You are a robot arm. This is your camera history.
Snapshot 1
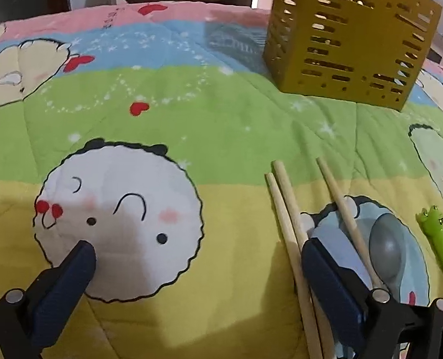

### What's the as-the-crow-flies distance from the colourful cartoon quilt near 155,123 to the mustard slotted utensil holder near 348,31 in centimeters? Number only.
16.7

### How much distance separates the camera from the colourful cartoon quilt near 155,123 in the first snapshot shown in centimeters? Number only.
16.4

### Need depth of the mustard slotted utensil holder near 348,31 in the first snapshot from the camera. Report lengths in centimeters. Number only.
16.3

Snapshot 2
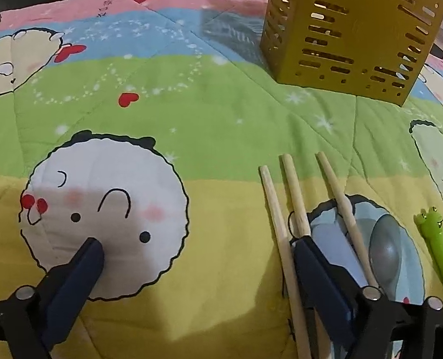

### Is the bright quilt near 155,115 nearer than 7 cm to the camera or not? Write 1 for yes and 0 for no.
0

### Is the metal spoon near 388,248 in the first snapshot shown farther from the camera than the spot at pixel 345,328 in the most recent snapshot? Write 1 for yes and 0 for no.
1

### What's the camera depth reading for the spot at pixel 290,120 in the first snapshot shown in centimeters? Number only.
18.2

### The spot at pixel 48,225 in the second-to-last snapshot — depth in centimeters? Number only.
11.2

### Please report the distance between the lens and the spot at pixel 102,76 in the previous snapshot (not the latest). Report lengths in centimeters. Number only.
18.9

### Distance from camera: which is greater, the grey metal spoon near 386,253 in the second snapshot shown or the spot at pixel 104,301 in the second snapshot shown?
grey metal spoon near 386,253 in the second snapshot shown

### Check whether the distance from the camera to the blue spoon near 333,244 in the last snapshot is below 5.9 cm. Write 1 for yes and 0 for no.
0

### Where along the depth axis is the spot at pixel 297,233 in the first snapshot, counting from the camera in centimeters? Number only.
13.0

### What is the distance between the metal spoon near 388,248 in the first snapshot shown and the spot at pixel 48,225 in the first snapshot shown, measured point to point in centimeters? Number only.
18.5

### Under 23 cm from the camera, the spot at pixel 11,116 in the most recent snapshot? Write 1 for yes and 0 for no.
1

